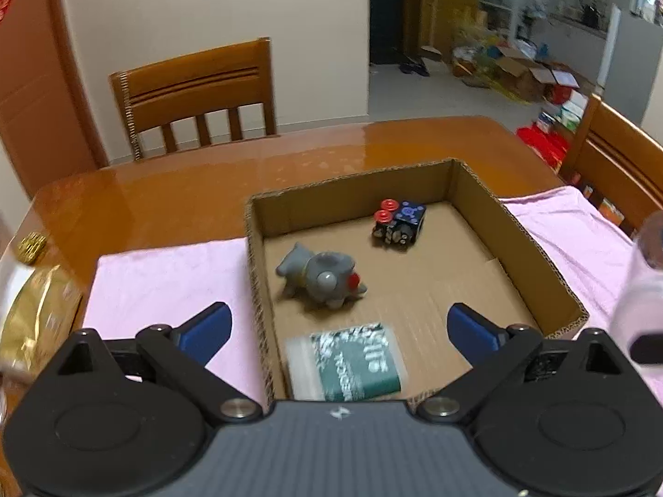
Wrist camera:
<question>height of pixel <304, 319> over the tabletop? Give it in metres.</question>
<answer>0.016 m</answer>
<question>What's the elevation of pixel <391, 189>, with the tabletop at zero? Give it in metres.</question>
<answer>0.045 m</answer>
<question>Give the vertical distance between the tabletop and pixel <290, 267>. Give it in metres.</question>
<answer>0.050 m</answer>
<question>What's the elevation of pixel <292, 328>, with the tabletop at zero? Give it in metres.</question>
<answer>0.016 m</answer>
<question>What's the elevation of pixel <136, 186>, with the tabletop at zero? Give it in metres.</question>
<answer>0.000 m</answer>
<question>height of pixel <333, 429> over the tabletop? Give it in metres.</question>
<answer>0.218 m</answer>
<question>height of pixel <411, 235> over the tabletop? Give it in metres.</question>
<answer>0.030 m</answer>
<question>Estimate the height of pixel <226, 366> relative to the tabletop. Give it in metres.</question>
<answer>0.000 m</answer>
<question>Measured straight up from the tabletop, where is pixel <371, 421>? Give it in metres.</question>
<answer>0.216 m</answer>
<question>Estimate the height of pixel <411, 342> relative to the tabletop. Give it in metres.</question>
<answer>0.016 m</answer>
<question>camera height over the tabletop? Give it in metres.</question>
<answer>0.282 m</answer>
